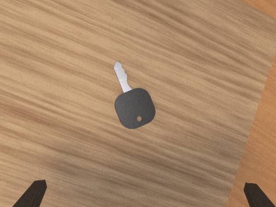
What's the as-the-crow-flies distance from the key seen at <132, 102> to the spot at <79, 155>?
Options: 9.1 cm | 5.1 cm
5.1 cm

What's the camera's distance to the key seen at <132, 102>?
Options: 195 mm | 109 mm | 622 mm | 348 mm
195 mm

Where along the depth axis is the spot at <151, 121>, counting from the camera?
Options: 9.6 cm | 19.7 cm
19.7 cm

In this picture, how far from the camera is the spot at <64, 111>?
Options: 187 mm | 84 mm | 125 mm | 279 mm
187 mm

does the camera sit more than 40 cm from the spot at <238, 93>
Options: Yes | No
No

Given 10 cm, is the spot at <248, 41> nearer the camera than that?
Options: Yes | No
No

